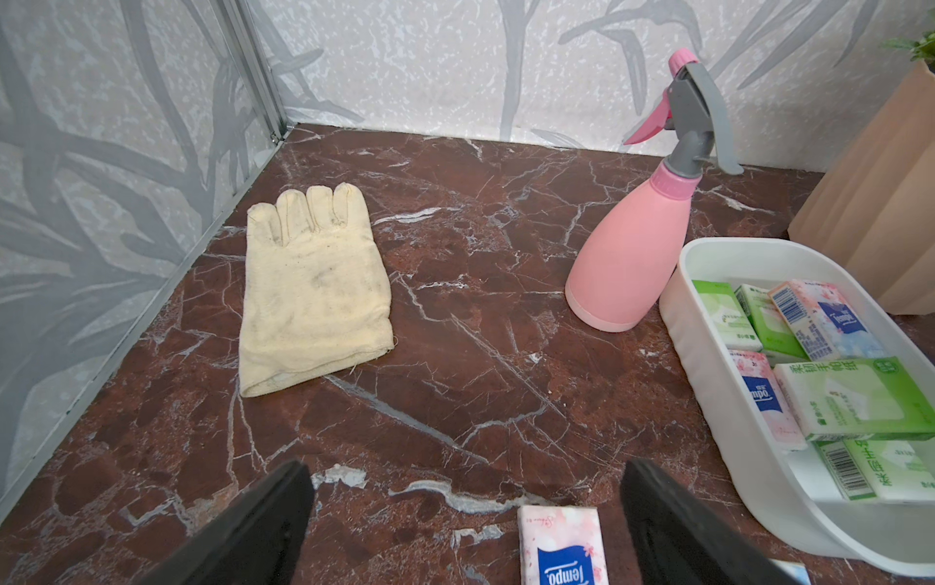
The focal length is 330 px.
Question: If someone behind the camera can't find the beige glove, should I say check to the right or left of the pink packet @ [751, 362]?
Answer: Left

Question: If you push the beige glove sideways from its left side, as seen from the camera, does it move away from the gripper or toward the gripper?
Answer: Toward the gripper

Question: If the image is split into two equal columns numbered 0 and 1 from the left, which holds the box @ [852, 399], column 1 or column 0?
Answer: Column 1

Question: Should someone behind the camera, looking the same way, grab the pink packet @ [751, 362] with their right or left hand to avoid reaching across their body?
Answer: Right

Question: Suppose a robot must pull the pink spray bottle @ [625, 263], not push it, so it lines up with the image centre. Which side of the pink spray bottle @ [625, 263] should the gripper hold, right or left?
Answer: Left

